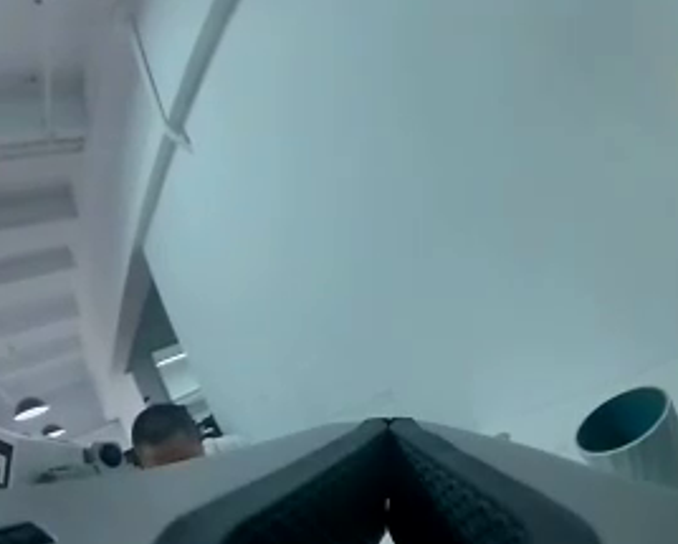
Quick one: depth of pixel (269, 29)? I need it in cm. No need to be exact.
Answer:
It's roughly 92 centimeters from the lens.
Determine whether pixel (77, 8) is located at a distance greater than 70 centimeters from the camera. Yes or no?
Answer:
Yes.
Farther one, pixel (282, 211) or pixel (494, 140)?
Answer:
Pixel (282, 211) lies farther out.
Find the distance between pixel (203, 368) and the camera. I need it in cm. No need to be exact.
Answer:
That's 189 centimeters.
